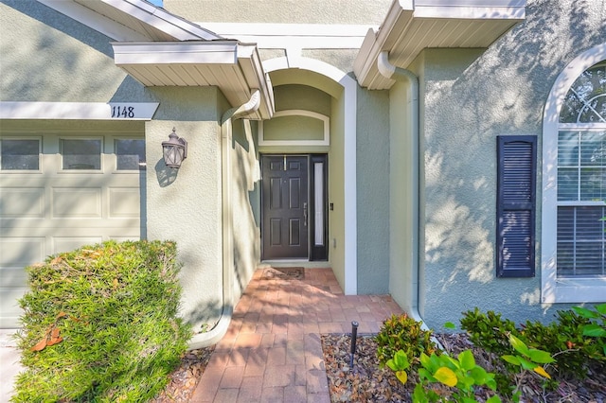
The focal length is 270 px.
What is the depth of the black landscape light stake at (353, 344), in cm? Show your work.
Edges: (354, 320), (352, 367)
Actual size ≈ 39.3 cm
Size in the image = √((354 - 352)² + (367 - 320)²) = 47 px
Distance from the camera = focal length · actual size / size in the image = 270 · 39.3 / 47 = 225.8 cm
